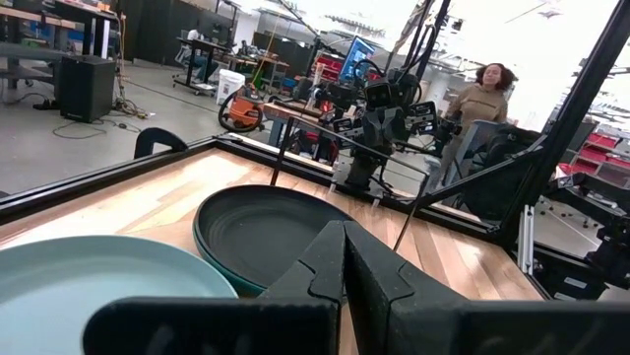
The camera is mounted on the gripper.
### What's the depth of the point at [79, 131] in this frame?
That's 274.9 cm.

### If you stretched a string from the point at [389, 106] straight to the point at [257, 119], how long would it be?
Around 379.9 cm.

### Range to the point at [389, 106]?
Somewhere near 59.3 cm.

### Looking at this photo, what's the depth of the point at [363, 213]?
Close to 66.7 cm.

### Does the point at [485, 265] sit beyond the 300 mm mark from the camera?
Yes.

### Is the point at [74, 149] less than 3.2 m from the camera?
Yes.

